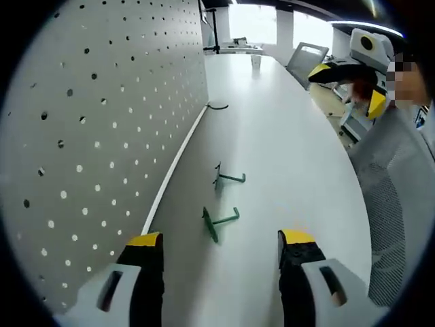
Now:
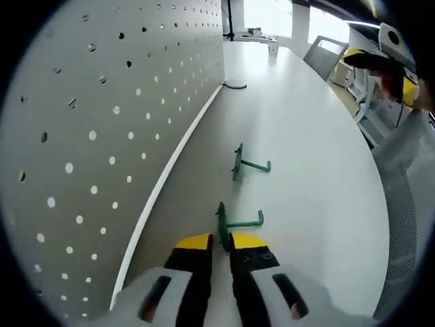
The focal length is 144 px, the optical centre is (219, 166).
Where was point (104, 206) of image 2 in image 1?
[118, 214]
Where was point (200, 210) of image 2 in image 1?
[191, 216]
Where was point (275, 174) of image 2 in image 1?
[251, 183]
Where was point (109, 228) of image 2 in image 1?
[122, 232]
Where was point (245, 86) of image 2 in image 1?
[227, 105]
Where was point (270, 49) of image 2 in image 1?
[253, 61]
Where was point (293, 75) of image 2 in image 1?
[273, 88]
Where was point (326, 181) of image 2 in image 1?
[297, 185]
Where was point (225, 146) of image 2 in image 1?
[208, 164]
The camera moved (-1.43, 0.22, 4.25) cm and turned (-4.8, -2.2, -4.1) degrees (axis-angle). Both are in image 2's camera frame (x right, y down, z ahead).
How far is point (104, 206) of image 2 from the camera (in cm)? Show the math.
Match in image 1: (118, 214)
Lens distortion: too large to triangulate
Depth ~ 7.9 cm
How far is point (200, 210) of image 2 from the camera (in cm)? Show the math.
Match in image 1: (191, 216)
Lens distortion: small
Corrected for the turn = (191, 216) rotated by (4.8, 2.2, 4.1) degrees = (194, 201)
Shift in y = 201 - 210 = -9 px, too small to triangulate
Depth ~ 13.8 cm
